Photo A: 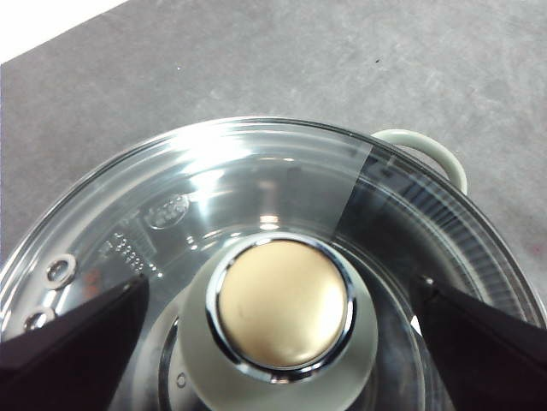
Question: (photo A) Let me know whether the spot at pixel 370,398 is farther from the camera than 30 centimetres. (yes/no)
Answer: no

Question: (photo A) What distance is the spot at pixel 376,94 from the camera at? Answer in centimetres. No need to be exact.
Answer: approximately 43 centimetres

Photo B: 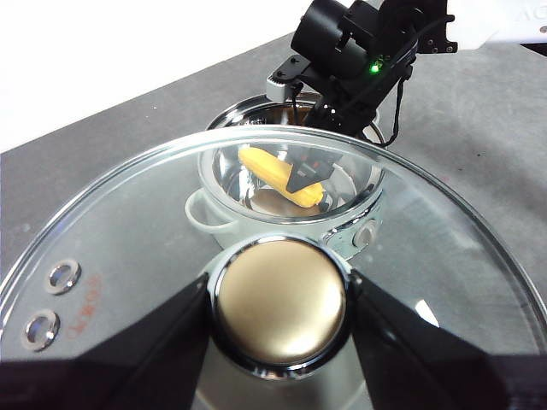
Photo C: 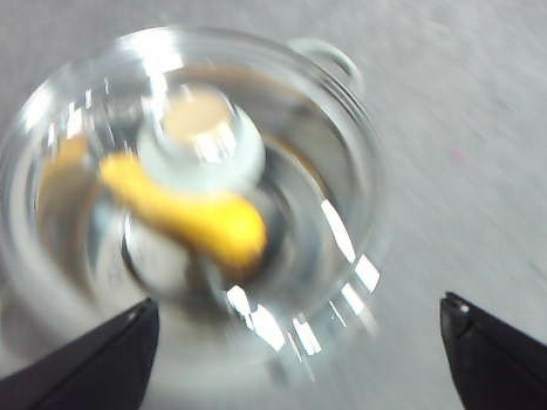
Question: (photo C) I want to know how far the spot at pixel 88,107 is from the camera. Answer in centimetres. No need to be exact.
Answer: approximately 36 centimetres

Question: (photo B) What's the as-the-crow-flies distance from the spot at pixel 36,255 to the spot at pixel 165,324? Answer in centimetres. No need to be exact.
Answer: approximately 12 centimetres

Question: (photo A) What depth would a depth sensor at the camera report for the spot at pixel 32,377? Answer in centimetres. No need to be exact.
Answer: approximately 8 centimetres

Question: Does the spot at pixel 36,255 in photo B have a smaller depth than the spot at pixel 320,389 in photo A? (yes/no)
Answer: no

